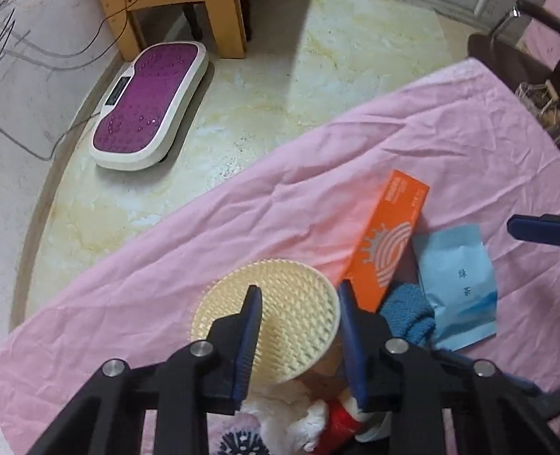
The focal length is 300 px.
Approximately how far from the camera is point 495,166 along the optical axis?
18.0 cm

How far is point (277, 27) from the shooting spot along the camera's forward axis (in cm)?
129.2

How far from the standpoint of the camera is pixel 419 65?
3.987 feet

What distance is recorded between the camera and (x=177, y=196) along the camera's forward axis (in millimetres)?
994

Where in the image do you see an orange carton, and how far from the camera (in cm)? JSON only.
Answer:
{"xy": [386, 247], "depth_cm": 14.1}

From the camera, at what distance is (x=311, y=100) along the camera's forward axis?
112.1 centimetres

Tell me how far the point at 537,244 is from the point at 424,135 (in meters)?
0.124

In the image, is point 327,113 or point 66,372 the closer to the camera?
point 66,372

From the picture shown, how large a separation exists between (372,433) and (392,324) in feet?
0.181

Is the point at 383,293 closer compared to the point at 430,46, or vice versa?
the point at 383,293

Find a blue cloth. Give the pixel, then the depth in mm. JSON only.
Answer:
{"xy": [410, 314], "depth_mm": 123}

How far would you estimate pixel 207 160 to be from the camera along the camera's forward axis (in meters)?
1.036

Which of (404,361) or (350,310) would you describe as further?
(350,310)

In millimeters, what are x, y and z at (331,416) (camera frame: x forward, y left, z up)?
(119, -23, -90)

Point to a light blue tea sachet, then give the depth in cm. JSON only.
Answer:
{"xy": [460, 281], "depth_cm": 14.5}

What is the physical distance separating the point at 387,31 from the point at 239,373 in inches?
69.81

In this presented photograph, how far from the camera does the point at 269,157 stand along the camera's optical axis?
7.26 inches

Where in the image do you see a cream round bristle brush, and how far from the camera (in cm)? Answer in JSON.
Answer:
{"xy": [297, 305], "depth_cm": 12.2}

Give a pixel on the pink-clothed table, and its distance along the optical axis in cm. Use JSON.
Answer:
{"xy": [248, 199], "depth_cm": 17.3}

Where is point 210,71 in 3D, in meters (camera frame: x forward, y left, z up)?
(1.185, 0.323, 0.704)

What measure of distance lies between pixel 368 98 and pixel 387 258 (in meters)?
1.182

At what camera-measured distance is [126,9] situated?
925 millimetres
